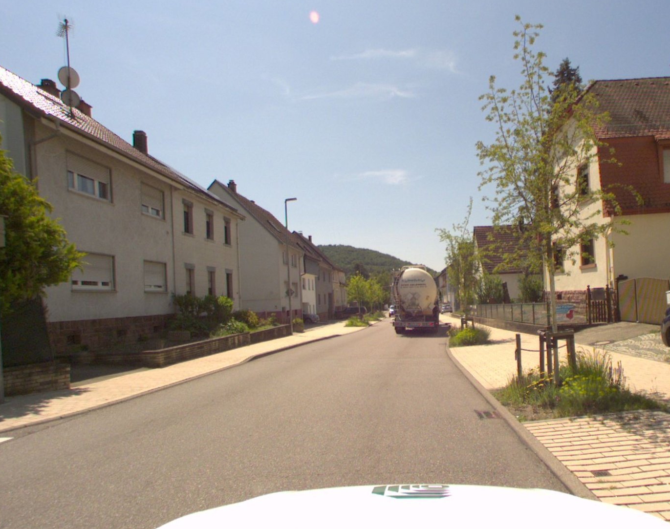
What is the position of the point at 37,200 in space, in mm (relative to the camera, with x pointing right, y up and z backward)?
(-5577, 1153, -10219)

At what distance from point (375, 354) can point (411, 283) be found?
9.87m

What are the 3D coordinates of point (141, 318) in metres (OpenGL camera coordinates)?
(-7.31, -2.14, -19.67)

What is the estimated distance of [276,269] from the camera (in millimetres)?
39978

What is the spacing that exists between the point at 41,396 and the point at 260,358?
7683 millimetres

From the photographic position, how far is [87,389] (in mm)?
10553

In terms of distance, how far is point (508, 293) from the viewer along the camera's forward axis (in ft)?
129

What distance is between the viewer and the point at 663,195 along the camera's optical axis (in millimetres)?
16314

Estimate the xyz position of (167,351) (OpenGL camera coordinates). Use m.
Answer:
(-4.78, -2.57, -14.66)

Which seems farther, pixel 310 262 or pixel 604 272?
pixel 310 262

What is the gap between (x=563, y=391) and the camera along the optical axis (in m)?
6.20

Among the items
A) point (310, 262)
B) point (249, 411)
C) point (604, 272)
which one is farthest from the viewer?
point (310, 262)

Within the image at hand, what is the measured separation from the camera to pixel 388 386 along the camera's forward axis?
9290mm

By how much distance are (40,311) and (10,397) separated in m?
1.71

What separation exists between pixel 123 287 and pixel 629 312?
724 inches

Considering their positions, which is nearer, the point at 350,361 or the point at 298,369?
the point at 298,369

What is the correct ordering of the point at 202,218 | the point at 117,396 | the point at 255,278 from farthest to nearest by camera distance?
the point at 255,278 > the point at 202,218 > the point at 117,396

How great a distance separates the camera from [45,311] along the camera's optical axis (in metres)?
10.5

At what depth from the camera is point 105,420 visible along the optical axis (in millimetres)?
7568

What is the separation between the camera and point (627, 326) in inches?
577

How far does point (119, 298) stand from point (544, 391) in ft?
52.6

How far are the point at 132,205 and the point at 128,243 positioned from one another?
154cm

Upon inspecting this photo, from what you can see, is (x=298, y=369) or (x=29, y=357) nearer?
(x=29, y=357)
